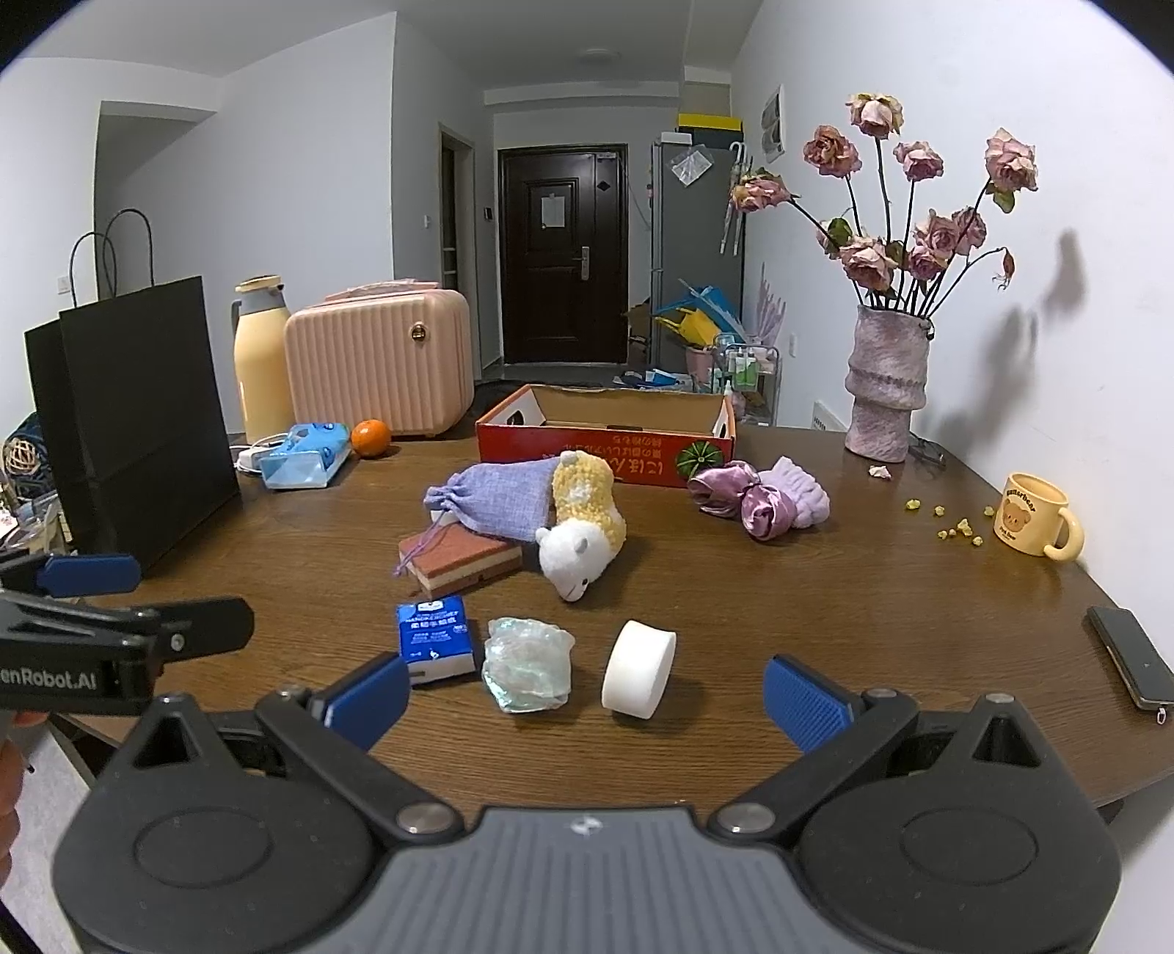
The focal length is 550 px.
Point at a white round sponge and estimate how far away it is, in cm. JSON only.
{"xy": [638, 668], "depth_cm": 32.4}
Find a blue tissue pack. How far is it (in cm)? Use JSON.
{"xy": [434, 637], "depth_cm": 38.8}
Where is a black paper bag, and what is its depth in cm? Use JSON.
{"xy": [139, 418], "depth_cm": 47.6}
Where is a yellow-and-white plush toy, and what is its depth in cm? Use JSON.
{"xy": [582, 525], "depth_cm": 47.0}
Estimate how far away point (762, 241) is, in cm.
242.8
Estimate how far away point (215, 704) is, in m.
0.341
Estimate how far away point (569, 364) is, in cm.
507.0
